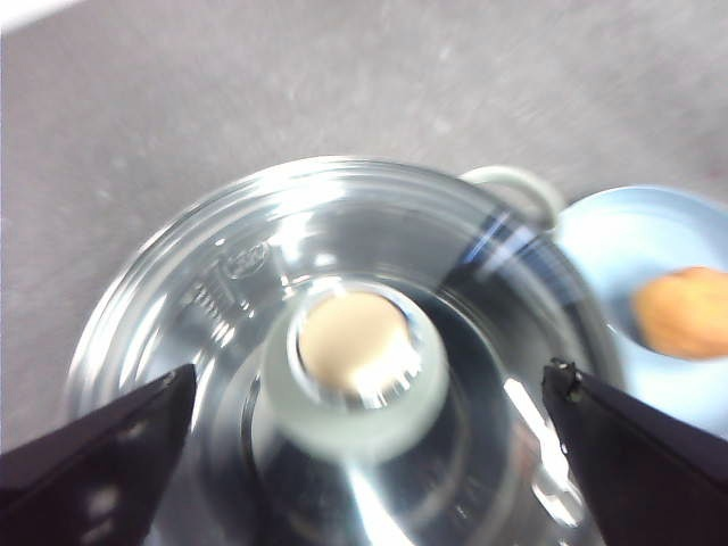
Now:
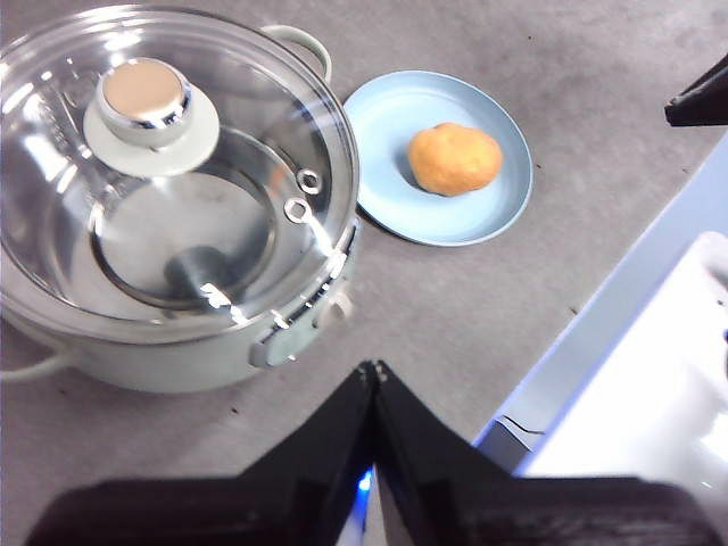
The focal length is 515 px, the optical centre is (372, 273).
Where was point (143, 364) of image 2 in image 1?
out of view
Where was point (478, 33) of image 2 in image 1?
[704, 126]
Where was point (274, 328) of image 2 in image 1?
out of view
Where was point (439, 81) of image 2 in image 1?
[666, 197]
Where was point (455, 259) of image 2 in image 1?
hidden
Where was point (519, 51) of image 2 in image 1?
out of view
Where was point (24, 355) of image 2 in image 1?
out of view
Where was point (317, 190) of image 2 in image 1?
hidden
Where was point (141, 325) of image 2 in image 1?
out of view
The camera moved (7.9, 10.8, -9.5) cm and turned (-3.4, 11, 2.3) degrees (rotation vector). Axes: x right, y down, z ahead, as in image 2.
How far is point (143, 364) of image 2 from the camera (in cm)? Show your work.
Match in image 1: out of view, so can't triangulate
Depth by eye ≈ 30.3 cm
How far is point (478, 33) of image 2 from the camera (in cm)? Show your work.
Match in image 1: (704, 126)
Lens distortion: small
Without the rotation = (704, 126) rotated by (3.4, -11, -2.3) degrees = (577, 98)
Shift in x = 577 − 478 = 99 px
Pixels from centre = 577 − 372 = 205 px
Depth = (focal length × move right − pixels from centre × move ahead) ÷ shift = (515 × 7.9 − 205 × (-9.5)) ÷ 99 = (4068.5 − (-1947.5)) ÷ 99 = 6016 ÷ 99 = 60.8 cm
